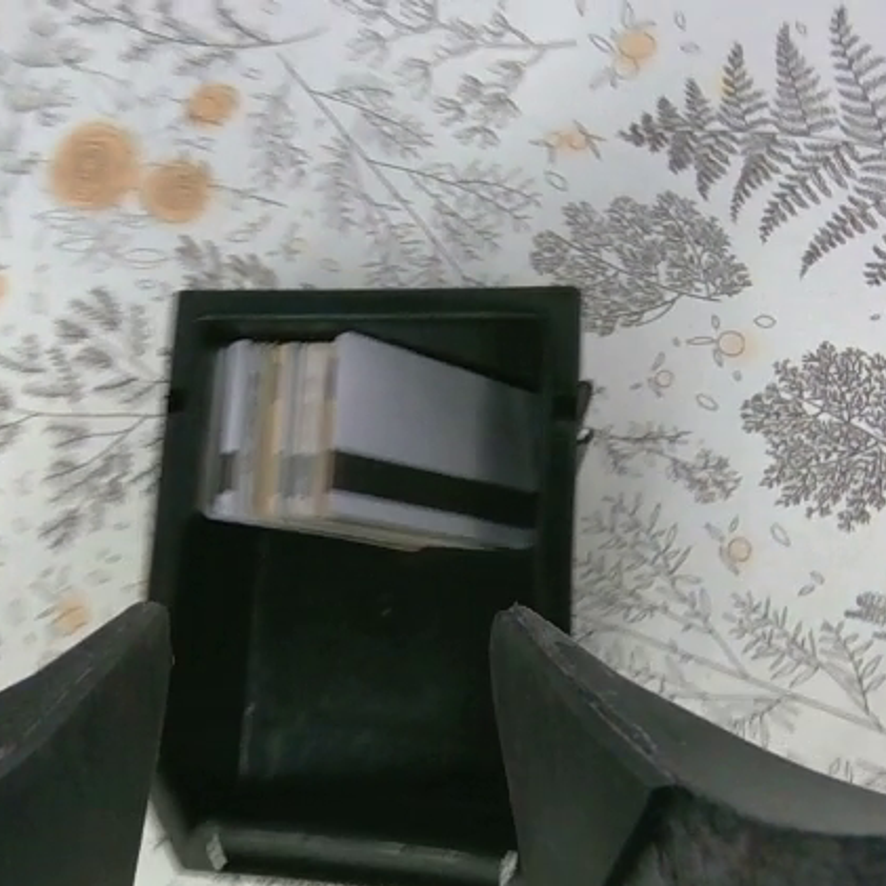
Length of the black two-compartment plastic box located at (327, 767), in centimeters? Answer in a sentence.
The estimate for the length of the black two-compartment plastic box located at (327, 767) is 17.9 centimeters.

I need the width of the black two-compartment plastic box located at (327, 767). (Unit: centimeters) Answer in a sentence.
The real-world width of the black two-compartment plastic box located at (327, 767) is close to 11.8 centimeters.

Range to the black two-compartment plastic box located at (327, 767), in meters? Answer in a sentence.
The black two-compartment plastic box located at (327, 767) has a depth from the camera of 0.322 meters.

